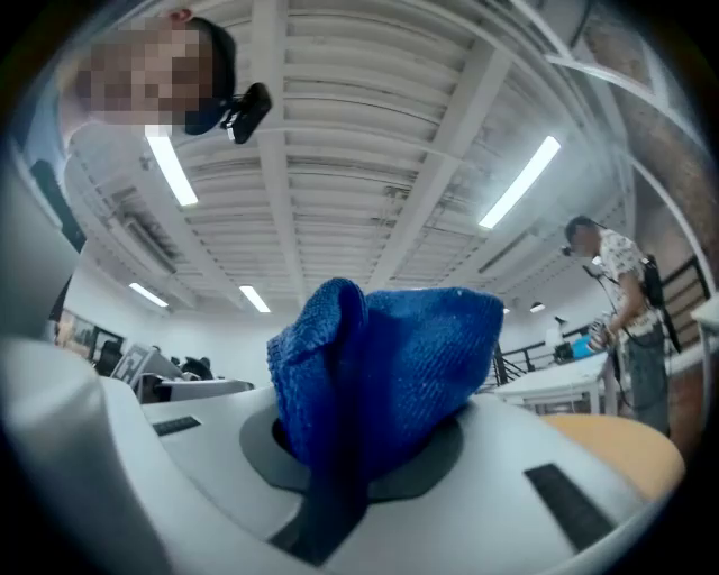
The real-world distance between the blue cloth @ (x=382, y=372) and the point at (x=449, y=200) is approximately 241 centimeters.
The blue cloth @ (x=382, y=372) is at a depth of 9 centimeters.
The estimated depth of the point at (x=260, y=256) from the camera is 258 centimeters.
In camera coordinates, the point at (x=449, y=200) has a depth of 187 centimeters.
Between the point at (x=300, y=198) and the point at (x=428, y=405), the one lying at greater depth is the point at (x=300, y=198).
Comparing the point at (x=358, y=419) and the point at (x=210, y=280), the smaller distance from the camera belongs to the point at (x=358, y=419).
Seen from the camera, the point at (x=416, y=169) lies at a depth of 155 centimeters.
